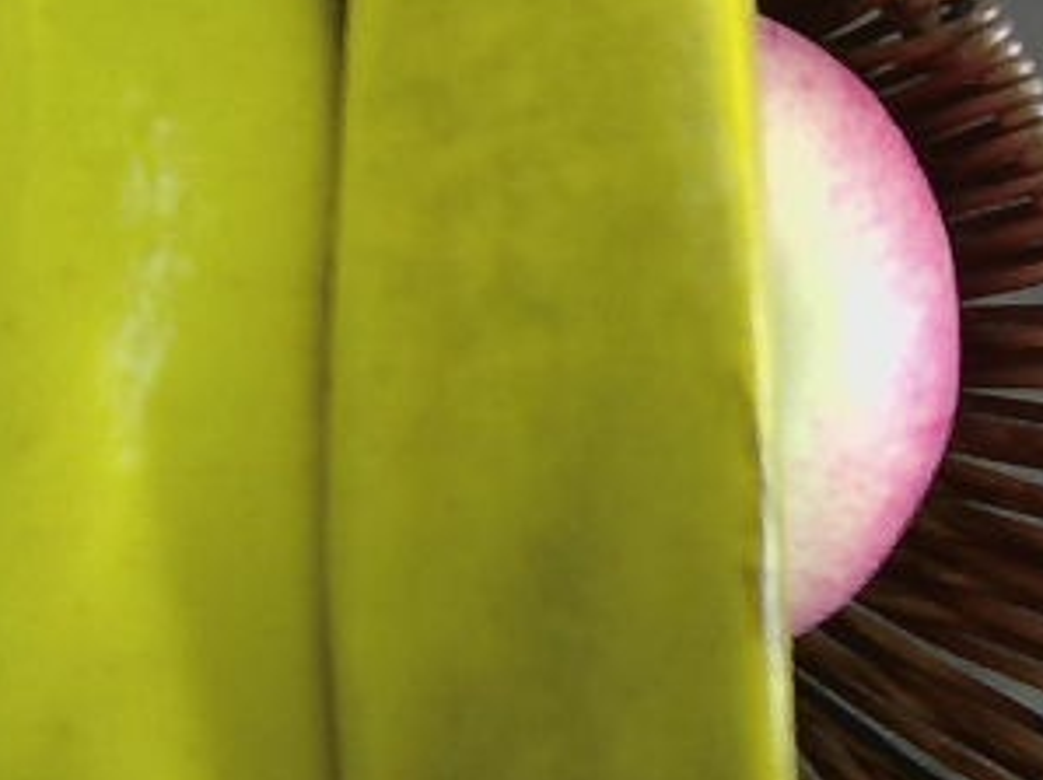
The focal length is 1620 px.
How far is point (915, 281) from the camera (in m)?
0.175
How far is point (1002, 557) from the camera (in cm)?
21.7
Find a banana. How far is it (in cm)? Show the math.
Location: (561, 659)
Edges: (334, 336), (760, 313)
Span in the image = sqrt((760 - 334)^2 + (336 - 313)^2) = 427 px
True span ≈ 3.6 cm
Distance = focal length * true span / span in the image = 1620 * 3.6 / 427 = 13.7 cm
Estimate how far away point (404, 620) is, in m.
0.131
